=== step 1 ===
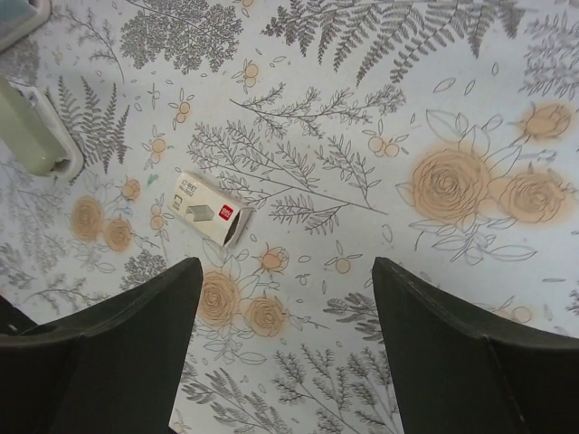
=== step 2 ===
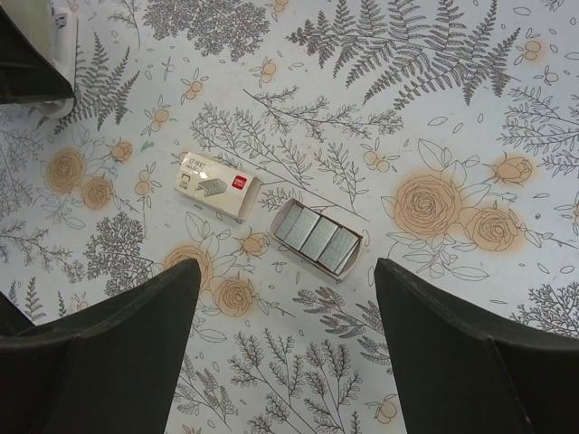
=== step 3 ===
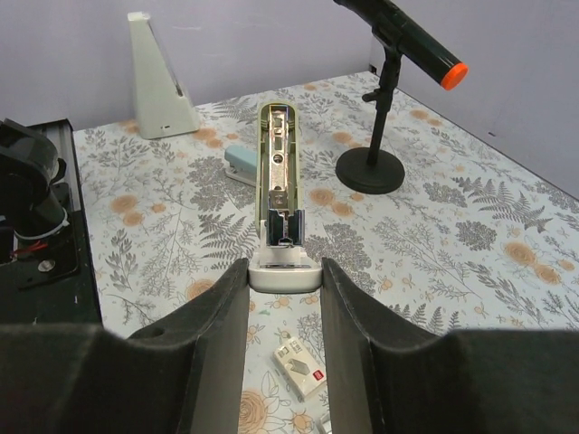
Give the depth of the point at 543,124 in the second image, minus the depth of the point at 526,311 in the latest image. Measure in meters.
-0.201

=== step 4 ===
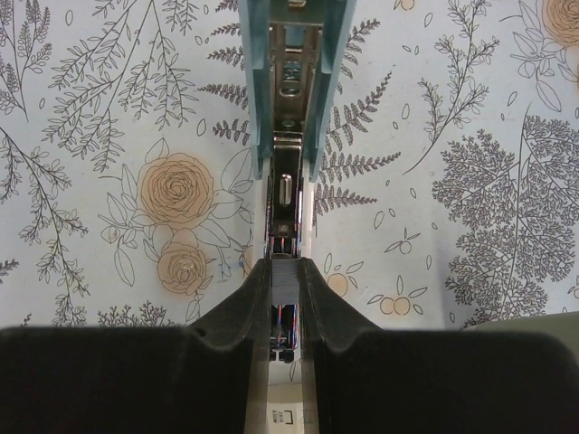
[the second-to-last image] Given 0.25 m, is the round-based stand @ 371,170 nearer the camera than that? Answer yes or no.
no

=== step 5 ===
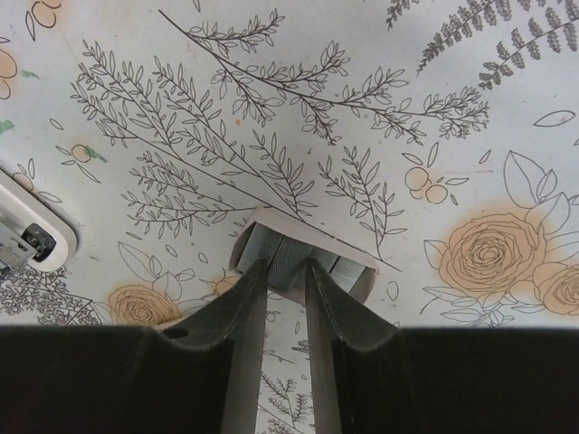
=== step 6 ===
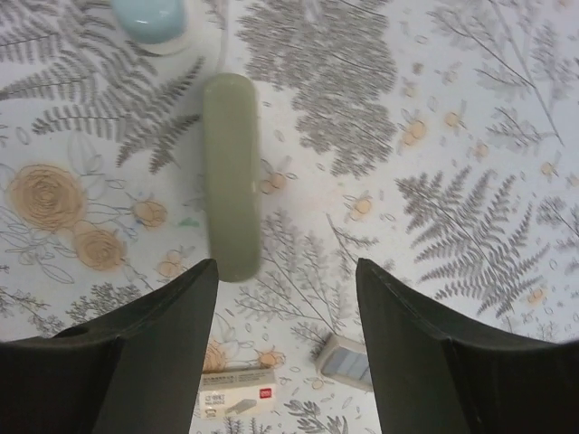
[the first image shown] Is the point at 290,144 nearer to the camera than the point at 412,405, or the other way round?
point at 412,405

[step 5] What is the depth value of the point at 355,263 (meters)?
0.156

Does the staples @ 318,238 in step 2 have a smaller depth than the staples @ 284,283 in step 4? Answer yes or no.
no

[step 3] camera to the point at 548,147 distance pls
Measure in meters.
0.612

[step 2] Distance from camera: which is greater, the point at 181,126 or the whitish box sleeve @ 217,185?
point at 181,126

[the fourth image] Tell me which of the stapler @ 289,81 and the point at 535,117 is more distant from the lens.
point at 535,117

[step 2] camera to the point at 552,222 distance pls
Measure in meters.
0.208

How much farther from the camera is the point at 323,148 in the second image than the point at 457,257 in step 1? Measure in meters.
0.052

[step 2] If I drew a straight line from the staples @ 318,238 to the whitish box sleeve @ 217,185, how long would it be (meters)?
0.077

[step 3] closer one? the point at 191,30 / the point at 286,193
point at 286,193

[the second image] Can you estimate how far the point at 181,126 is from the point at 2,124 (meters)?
0.188

